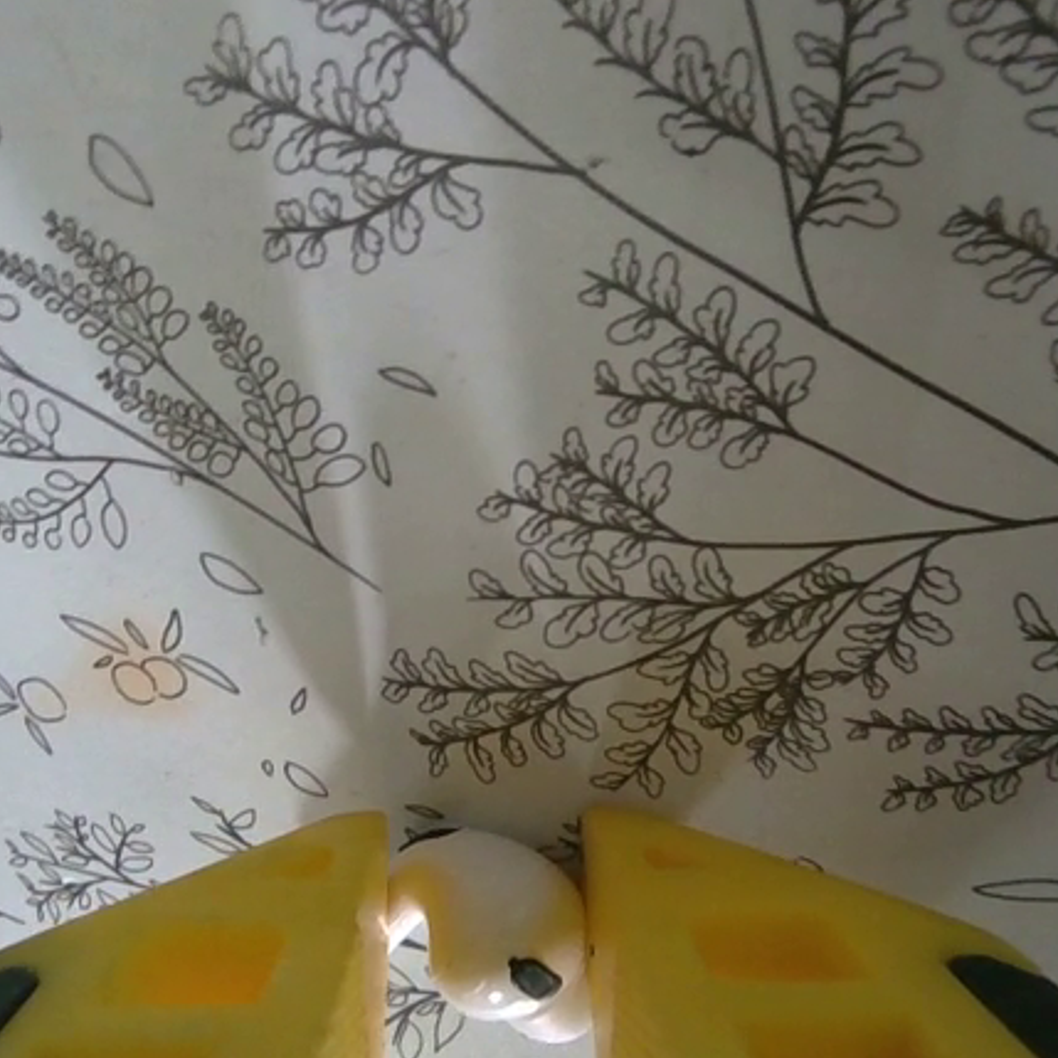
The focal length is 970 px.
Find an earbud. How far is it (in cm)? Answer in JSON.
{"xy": [489, 923], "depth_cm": 8.5}
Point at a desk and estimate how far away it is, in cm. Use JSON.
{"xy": [716, 196], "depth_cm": 6.9}
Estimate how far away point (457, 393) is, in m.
0.08
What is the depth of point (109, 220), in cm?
8.1
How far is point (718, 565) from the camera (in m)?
0.08
